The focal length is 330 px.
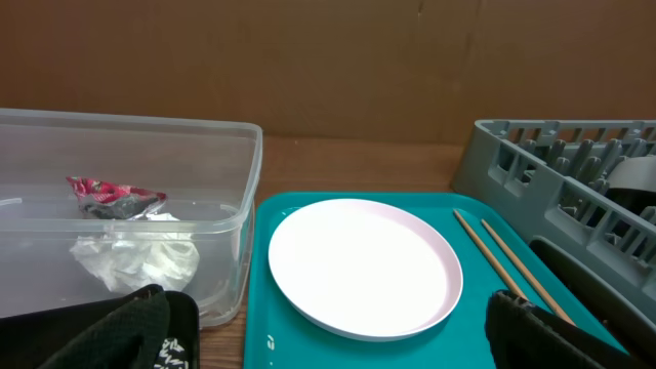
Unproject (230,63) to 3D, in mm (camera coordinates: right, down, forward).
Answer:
(-161, -200, 541)

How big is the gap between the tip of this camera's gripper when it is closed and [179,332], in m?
0.173

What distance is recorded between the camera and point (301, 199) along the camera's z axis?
416mm

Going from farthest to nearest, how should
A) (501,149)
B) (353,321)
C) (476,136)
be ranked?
(476,136) > (501,149) > (353,321)

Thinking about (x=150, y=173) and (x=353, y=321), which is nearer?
(x=353, y=321)

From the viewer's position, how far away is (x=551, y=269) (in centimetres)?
36.0

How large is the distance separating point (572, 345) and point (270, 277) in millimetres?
271

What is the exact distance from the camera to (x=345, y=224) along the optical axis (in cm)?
38.3

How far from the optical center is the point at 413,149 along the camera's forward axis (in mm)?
616

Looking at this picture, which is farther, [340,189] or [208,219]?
[340,189]

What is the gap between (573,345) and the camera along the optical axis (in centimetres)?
6.4

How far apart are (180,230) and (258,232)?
14.7 centimetres

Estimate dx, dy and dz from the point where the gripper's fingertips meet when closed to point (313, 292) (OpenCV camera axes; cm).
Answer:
(-1.3, 6.2, 20.2)

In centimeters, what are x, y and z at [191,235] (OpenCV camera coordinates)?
(-8.9, 3.2, 21.4)

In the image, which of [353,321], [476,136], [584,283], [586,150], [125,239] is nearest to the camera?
[125,239]

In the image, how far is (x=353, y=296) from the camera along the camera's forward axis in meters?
0.300

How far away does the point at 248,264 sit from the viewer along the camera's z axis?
12.39 inches

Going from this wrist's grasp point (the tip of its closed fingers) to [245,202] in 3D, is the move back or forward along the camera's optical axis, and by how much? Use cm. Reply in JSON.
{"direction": "forward", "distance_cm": 14.2}

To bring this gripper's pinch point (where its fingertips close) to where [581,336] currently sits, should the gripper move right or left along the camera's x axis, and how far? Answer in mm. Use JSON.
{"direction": "right", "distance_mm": 52}

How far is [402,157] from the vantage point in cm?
58.0

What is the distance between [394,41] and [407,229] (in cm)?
33.0

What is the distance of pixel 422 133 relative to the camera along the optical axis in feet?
2.088

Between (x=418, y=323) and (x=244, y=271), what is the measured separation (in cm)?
15.9

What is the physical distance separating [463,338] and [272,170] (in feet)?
1.088

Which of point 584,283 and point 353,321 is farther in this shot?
point 584,283

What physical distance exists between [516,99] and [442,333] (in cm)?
51.1

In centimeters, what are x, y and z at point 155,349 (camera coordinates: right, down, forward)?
(-4.7, 4.4, 8.9)
